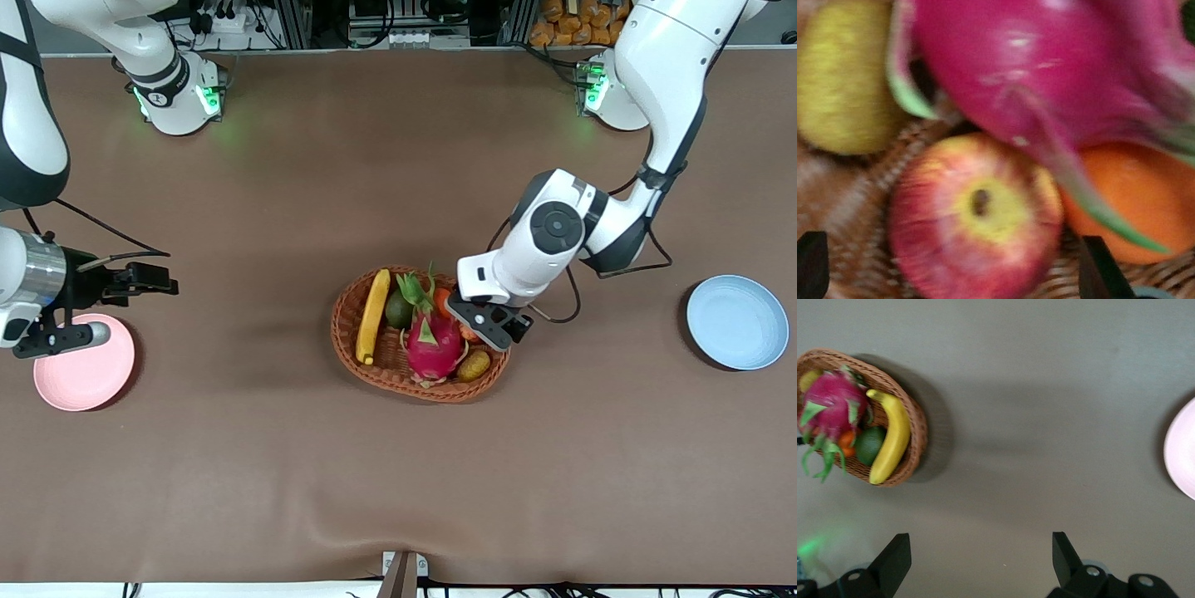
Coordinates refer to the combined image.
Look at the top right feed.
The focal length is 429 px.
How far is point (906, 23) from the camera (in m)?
0.15
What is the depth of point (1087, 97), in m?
0.13
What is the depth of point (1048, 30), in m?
0.13
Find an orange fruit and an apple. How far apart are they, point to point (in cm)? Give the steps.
Orange fruit: at (1142, 200), depth ≈ 16.6 cm
Apple: at (973, 221), depth ≈ 15.9 cm
Offset across the image ≈ 6.6 cm
Depth offset = 16.6 - 15.9 = 0.7 cm
Total distance = √(offset across the image² + depth offset²) = √(6.6² + 0.7²) = 6.6 cm
